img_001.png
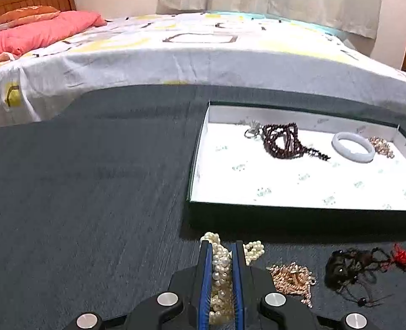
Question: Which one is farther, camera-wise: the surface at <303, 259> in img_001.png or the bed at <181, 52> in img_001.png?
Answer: The bed at <181, 52> in img_001.png.

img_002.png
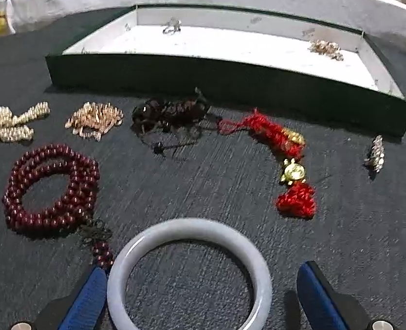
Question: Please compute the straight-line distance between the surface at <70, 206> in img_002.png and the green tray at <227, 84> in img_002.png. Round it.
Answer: 15 centimeters.

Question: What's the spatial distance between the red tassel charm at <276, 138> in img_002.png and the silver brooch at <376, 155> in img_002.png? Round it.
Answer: 7 centimeters.

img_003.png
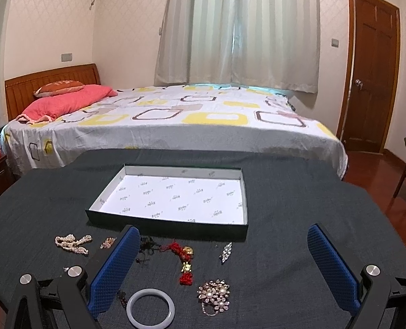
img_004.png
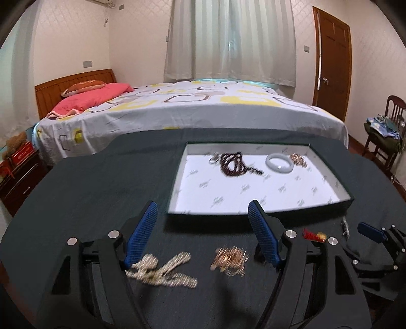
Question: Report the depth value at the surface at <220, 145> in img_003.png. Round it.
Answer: 75 centimeters.

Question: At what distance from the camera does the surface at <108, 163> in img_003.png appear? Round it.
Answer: 67 centimeters.

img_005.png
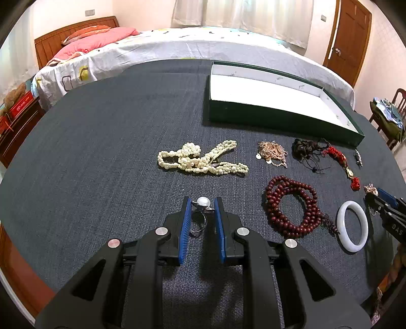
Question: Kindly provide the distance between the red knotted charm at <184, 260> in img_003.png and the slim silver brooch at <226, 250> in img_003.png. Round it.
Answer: 7 centimeters.

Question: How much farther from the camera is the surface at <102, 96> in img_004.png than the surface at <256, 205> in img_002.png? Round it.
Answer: 89 centimeters.

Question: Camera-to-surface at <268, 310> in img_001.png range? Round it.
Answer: 7 centimeters.

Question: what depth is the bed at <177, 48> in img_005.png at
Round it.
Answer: 49 centimeters.

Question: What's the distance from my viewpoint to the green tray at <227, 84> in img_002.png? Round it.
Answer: 23 centimeters.

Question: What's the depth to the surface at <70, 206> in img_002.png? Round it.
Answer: 15 centimeters.

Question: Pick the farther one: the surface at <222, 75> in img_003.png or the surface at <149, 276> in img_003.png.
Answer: The surface at <222, 75> in img_003.png.

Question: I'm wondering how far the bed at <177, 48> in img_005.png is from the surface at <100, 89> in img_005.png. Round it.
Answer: 36 centimeters.

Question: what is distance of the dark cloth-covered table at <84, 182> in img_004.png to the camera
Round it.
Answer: 30 centimeters.

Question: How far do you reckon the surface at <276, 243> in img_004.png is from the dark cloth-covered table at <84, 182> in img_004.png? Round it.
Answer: 40 centimeters.

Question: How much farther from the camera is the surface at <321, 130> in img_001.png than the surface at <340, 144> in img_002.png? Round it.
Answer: 17 centimeters.

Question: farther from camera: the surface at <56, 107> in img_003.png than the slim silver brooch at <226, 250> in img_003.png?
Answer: Yes.

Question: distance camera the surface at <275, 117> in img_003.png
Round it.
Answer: 88 centimeters.

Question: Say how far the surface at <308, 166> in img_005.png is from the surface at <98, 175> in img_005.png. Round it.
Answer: 26 centimeters.

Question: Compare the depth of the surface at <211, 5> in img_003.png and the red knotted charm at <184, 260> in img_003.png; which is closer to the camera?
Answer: The red knotted charm at <184, 260> in img_003.png.

